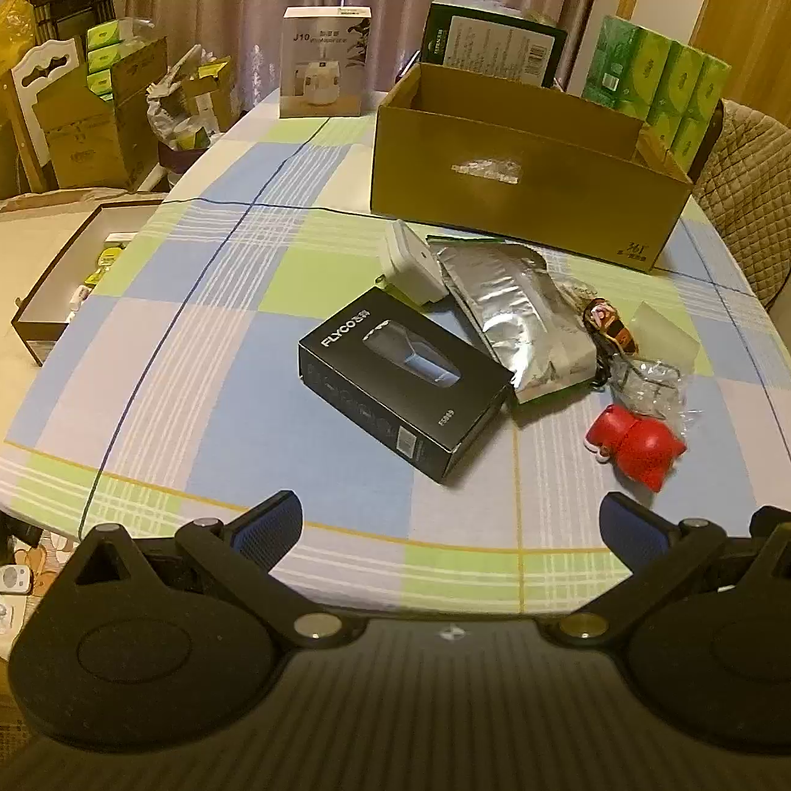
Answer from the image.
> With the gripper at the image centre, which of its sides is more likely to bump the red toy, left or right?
Right
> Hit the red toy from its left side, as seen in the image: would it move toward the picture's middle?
No
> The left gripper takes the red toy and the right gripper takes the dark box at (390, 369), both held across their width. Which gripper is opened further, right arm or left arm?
Right arm
